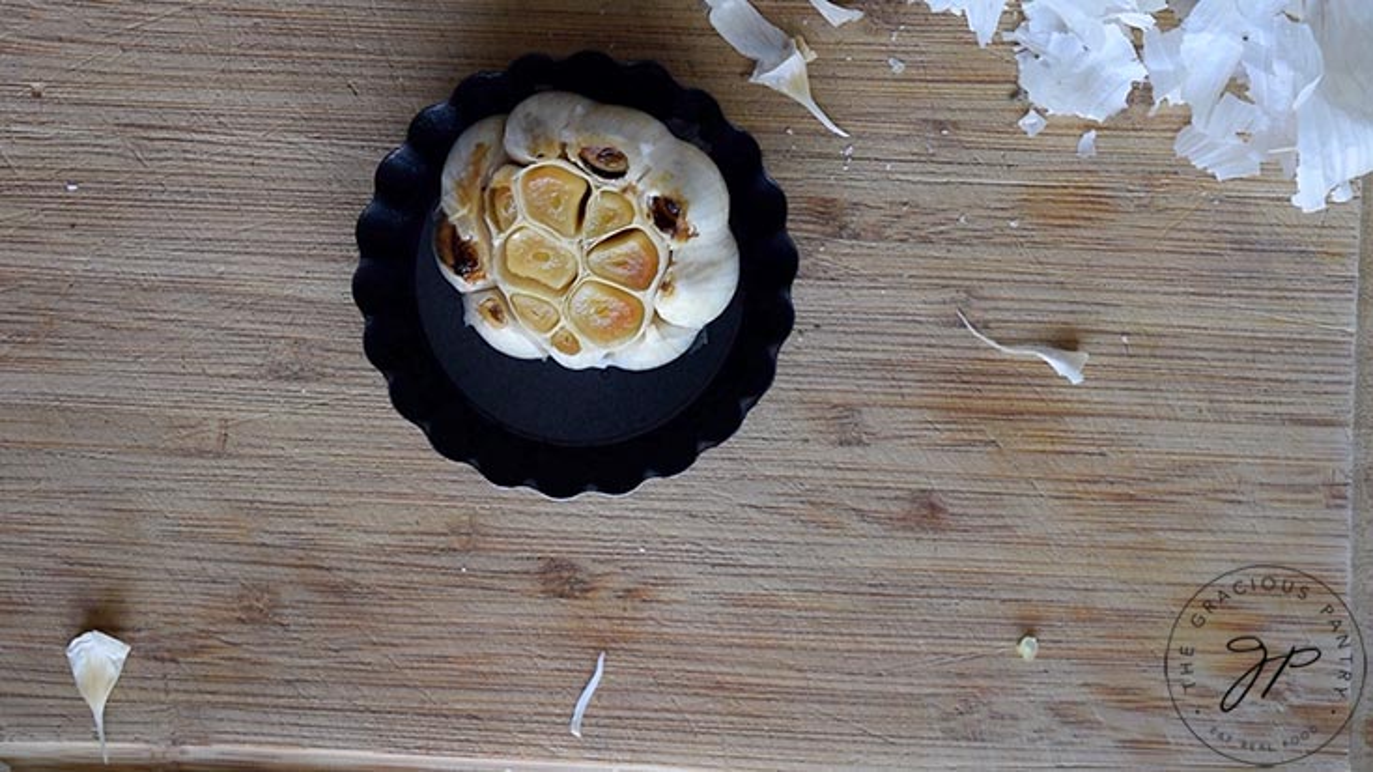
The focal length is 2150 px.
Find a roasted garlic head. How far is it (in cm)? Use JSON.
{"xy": [585, 234], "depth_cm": 40.7}
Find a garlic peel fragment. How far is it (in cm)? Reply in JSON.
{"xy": [98, 673], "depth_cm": 45.1}
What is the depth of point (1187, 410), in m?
0.446
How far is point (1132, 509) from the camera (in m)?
0.448
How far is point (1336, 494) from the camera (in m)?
0.449
